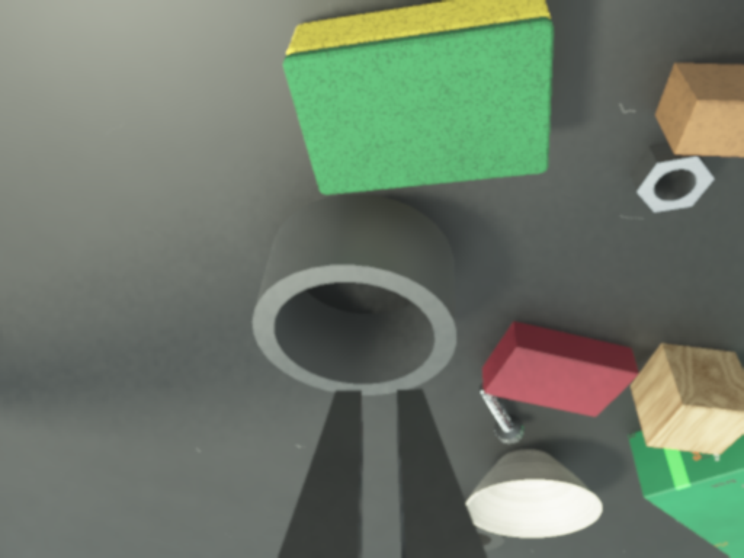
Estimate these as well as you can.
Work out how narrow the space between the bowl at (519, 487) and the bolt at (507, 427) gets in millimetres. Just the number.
24
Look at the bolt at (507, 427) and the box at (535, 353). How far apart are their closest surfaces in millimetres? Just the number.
4
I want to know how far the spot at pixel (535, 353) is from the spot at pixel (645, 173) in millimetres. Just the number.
117
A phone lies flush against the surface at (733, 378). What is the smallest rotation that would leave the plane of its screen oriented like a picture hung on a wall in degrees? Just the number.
0
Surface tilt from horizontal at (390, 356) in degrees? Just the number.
90
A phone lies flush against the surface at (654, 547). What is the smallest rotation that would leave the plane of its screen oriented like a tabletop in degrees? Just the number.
0
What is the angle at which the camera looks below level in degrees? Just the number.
44
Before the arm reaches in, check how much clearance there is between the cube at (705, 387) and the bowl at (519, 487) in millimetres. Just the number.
69
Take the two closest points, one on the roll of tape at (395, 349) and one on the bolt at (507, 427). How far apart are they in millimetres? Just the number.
68
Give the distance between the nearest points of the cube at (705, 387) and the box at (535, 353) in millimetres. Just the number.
14
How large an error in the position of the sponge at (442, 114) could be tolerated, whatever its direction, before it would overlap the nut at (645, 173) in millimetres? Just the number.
47
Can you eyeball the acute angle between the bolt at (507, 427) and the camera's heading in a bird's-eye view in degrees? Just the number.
30
